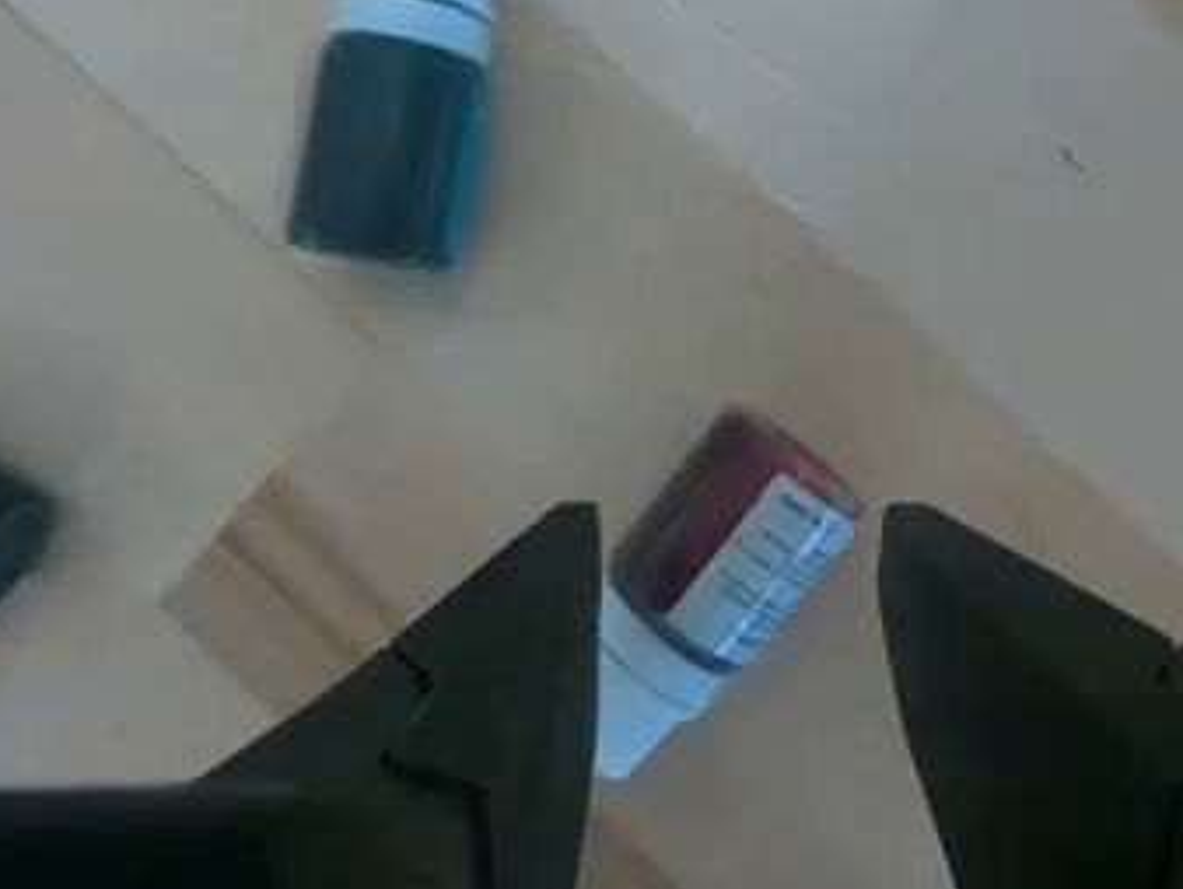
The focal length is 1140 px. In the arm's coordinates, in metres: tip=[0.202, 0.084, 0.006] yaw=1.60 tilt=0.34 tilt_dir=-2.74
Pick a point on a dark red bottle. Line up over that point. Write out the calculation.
Dark red bottle: at (733, 547)
Going straight down, the gripper lands at: (745, 530)
Error right in the picture ≈ -0.001 m
Error up in the picture ≈ -0.002 m
Picture right, in the arm's axes = (cos(yaw), sin(yaw)) = (cos(1.60), sin(1.60)) = (-0.029, 1.000)
Picture up, in the arm's axes = (-sin(yaw), cos(yaw)) = (-1.000, -0.029)
Move = error right × picture right + error up × picture up = -0.001 × (-0.029, 1.000) + (-0.002) × (-1.000, -0.029) = (0.002, -0.001) m
New position = tip + move = (0.202, 0.084) + (0.002, -0.001) = (0.204, 0.083) m
Length of the move = √(0.002² + (-0.001)²) = 0.002 m
Lined up before moving (within 0.02 m)? 0.002 < 0.02, so yes
